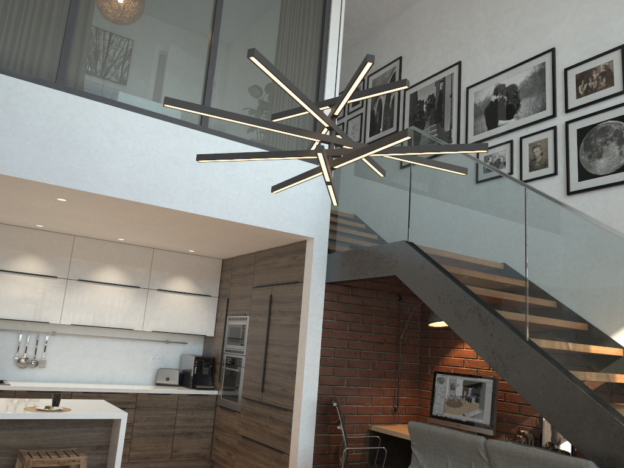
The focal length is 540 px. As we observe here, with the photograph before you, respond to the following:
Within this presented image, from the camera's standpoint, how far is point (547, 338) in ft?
10.0

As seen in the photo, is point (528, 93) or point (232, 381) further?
point (232, 381)

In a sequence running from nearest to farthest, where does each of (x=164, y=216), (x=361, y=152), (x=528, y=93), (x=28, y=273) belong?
(x=361, y=152), (x=164, y=216), (x=528, y=93), (x=28, y=273)

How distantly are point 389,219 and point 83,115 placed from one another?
8.16 ft

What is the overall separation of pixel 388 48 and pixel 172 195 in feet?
12.8

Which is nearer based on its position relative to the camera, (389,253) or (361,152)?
(361,152)

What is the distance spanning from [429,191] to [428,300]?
836mm

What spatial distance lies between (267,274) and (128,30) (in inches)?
103

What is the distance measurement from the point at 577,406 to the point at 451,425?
6.86ft

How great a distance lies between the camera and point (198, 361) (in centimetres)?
622

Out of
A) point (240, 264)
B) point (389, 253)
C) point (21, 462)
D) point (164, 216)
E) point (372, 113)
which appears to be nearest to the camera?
point (21, 462)

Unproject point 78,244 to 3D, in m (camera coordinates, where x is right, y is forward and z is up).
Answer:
(-2.52, 5.82, -0.11)

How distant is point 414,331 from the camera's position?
5.49 metres

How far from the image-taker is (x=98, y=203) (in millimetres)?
4280

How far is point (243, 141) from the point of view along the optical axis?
474cm

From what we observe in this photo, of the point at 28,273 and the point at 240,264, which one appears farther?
the point at 240,264

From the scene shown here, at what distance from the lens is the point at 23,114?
12.4ft

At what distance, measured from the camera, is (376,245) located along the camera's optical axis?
178 inches

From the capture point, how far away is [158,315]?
6183mm

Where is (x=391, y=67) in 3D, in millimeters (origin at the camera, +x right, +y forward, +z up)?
(988, 6715, 2063)

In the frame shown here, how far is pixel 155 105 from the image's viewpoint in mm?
4372

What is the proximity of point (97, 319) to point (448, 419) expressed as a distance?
374 cm

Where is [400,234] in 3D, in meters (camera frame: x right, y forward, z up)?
(0.70, 4.29, -0.01)
